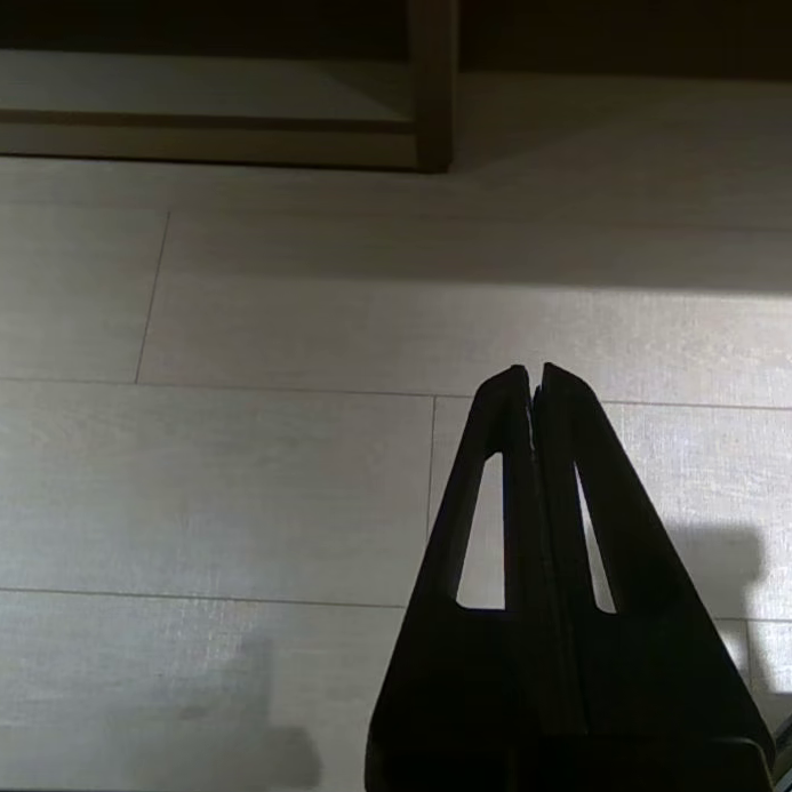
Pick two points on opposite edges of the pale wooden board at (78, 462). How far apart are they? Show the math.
Real size ≈ 19.0 cm
Opposite edges: (74, 588), (82, 384)
Apparent size = √((82 - 74)² + (588 - 384)²) = 204 px
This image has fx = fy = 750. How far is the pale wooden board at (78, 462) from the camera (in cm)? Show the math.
Distance from the camera = focal length × real size / apparent size = 750 × 19.0 / 204 = 69.9 cm
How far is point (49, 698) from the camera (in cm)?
62.2
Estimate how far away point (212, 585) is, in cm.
64.9
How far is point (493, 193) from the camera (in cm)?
77.0
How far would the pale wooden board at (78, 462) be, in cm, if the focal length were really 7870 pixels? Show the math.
Distance from the camera = focal length × real size / apparent size = 7870 × 19.0 / 204 = 733.0 cm
